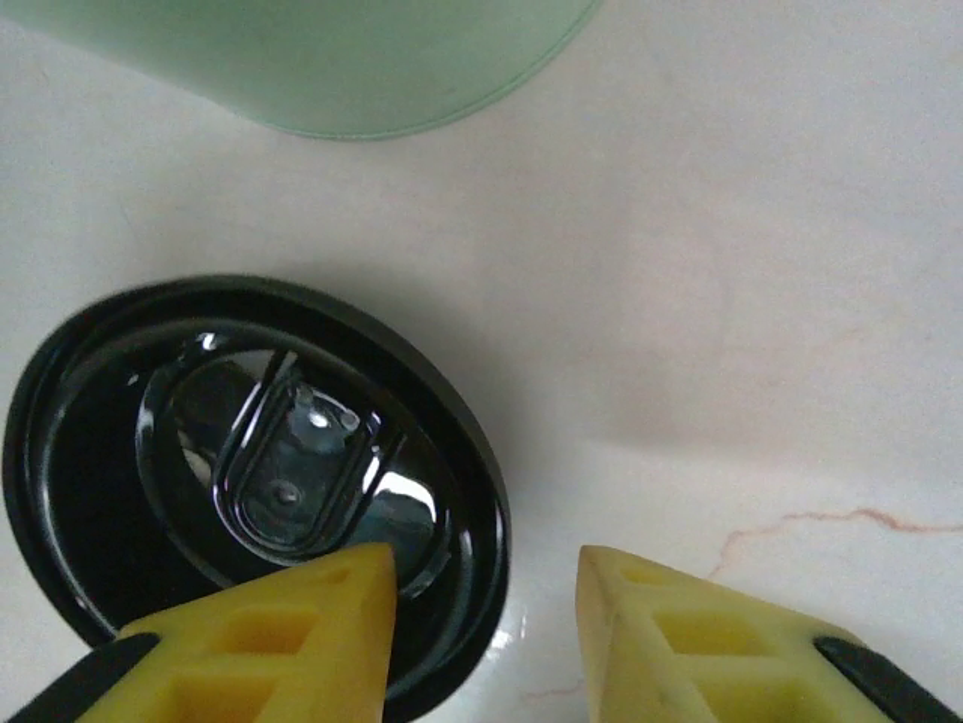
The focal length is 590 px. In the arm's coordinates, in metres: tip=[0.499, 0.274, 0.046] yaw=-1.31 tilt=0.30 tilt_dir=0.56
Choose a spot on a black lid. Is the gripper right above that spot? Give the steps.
Black lid: pixel (215, 433)
Spot straight below the gripper: (488, 564)
Error right in the image: about -0.055 m
Error up in the image: about 0.015 m
Image right, in the arm's axes = (cos(yaw), sin(yaw)) = (cos(-1.31), sin(-1.31)) = (0.258, -0.966)
Image up, in the arm's axes = (-sin(yaw), cos(yaw)) = (0.966, 0.258)
Move = error right * image right + error up * image up = -0.055 * (0.258, -0.966) + 0.015 * (0.966, 0.258) = (0.000, 0.057) m
Target = tip + move = (0.499, 0.274) + (0.000, 0.057) = (0.499, 0.331) m
Distance to move = sqrt(0.000^2 + 0.057^2) = 0.057 m
Lined up (within 0.02 m)? 0.057 >= 0.02, so no
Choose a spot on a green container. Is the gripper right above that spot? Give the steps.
Green container: pixel (429, 61)
Spot straight below the gripper: (488, 564)
Error right in the image: about -0.009 m
Error up in the image: about 0.078 m
Image right, in the arm's axes = (cos(yaw), sin(yaw)) = (cos(-1.31), sin(-1.31)) = (0.258, -0.966)
Image up, in the arm's axes = (-sin(yaw), cos(yaw)) = (0.966, 0.258)
Move = error right * image right + error up * image up = -0.009 * (0.258, -0.966) + 0.078 * (0.966, 0.258) = (0.073, 0.029) m
Target = tip + move = (0.499, 0.274) + (0.073, 0.029) = (0.572, 0.303) m
Distance to move = sqrt(0.073^2 + 0.029^2) = 0.079 m
Lined up (within 0.02 m)? 0.079 >= 0.02, so no
